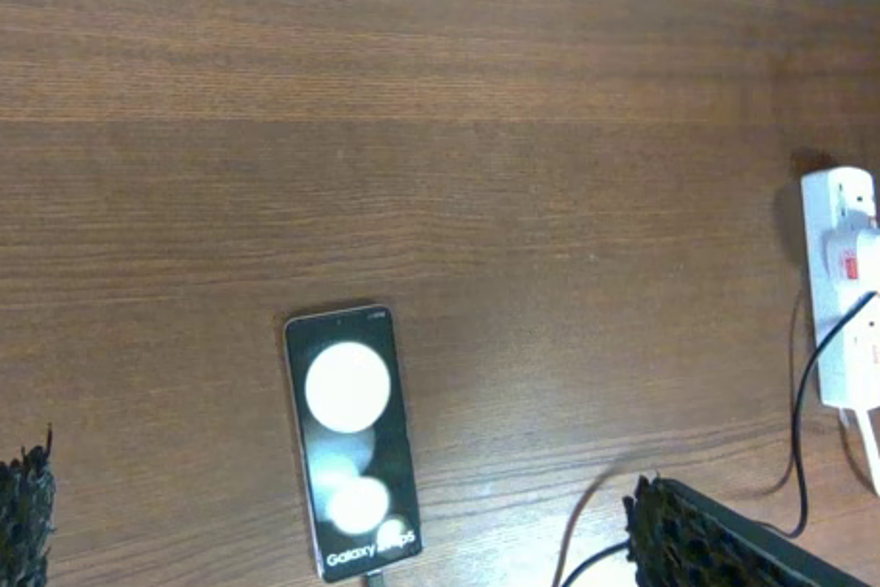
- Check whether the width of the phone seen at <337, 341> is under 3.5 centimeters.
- nope
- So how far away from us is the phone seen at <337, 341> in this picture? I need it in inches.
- approximately 15.4 inches
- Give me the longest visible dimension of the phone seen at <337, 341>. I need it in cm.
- approximately 16.4 centimeters
